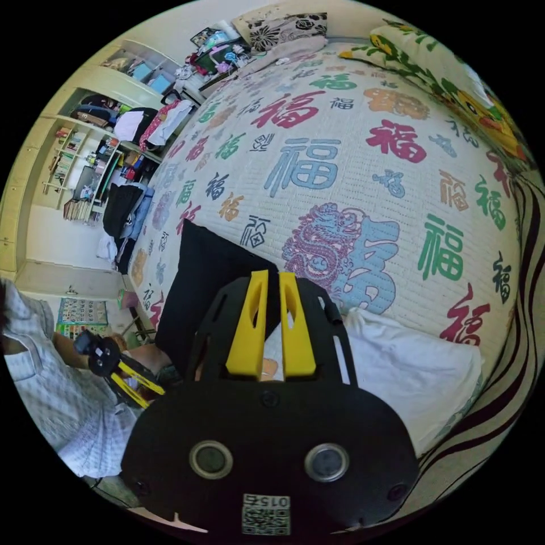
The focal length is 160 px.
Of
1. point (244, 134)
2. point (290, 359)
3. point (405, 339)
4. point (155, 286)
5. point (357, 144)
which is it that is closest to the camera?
point (290, 359)

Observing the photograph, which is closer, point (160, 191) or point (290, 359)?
point (290, 359)

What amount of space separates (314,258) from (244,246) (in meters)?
0.116

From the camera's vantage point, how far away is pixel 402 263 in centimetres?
15.8

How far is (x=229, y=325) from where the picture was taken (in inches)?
2.99

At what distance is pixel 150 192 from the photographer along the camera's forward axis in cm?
50.2

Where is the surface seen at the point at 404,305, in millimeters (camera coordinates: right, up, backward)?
(159, -33, -154)

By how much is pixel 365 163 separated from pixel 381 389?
1.017ft

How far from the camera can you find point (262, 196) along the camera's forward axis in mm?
249

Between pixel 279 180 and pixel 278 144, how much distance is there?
9.9cm

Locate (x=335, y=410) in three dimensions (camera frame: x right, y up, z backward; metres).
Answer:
(0.021, -0.045, -0.040)

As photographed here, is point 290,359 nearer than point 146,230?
Yes

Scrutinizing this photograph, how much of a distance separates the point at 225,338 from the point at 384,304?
18.4cm

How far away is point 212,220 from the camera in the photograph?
298 mm

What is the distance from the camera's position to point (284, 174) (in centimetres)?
23.5

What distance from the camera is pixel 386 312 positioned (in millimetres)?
164

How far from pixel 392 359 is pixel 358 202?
0.198 meters

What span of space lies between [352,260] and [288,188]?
0.482 ft

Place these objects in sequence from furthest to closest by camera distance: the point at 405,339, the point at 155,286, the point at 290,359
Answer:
the point at 155,286, the point at 405,339, the point at 290,359

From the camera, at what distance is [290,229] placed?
222mm

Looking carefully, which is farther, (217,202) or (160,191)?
(160,191)

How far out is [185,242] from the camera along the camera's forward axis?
32.6 cm

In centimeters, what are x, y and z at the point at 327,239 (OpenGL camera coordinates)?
(6.9, 5.0, -19.9)
